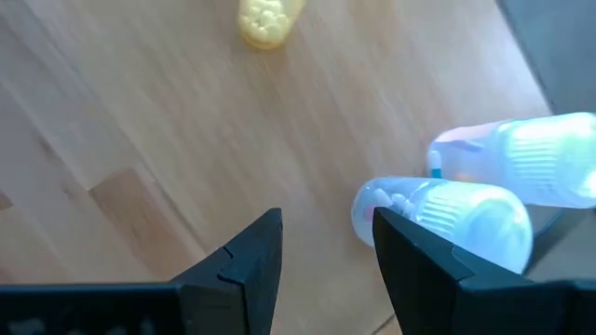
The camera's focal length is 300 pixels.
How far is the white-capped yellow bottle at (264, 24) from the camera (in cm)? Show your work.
True size ≈ 2.3 cm
Edges: (238, 24), (292, 24)
Apparent size = 292 − 238 = 54 px
Depth = focal length × true size / apparent size = 300 × 2.3 / 54 = 12.8 cm
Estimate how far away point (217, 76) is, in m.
0.26
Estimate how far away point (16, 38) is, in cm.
22.3
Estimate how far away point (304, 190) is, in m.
0.28
